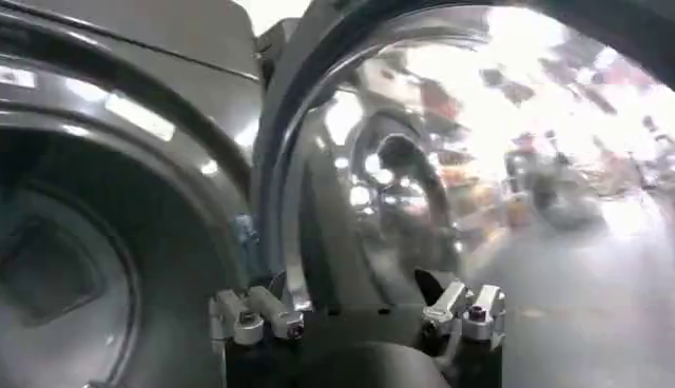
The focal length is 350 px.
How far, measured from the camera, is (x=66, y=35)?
356 millimetres

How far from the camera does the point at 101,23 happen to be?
15.55 inches

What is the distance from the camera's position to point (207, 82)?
19.70 inches
